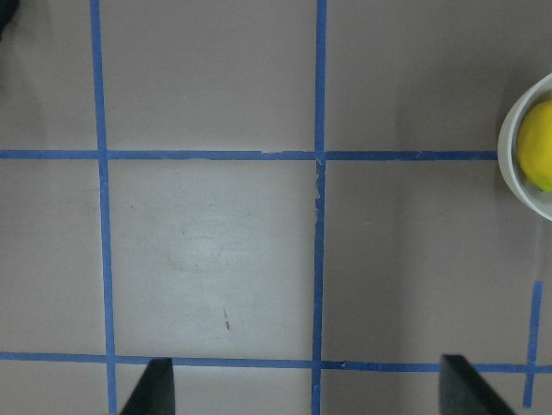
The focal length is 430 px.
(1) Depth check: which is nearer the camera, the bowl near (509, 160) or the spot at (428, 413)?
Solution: the bowl near (509, 160)
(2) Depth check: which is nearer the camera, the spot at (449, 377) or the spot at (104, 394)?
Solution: the spot at (449, 377)
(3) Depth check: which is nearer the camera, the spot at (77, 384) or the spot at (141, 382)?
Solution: the spot at (141, 382)
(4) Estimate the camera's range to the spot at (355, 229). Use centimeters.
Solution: around 47.6 cm
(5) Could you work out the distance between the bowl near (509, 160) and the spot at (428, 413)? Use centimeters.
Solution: around 29.9 cm
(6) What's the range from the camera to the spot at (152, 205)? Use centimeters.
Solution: around 48.1 cm
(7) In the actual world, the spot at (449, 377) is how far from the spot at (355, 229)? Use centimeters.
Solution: around 34.3 cm
